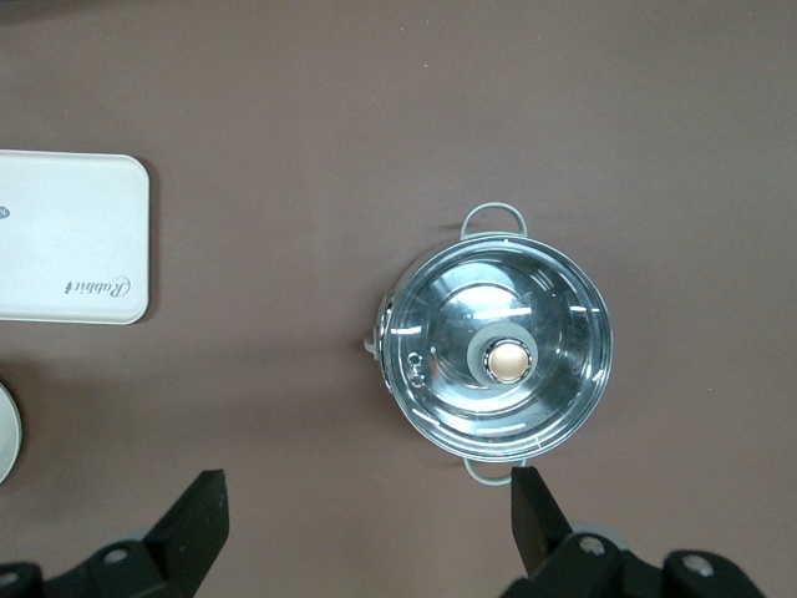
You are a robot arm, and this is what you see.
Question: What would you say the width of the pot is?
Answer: 24.6 cm

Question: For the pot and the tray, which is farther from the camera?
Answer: the tray

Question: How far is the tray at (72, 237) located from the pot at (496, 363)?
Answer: 56.4 cm

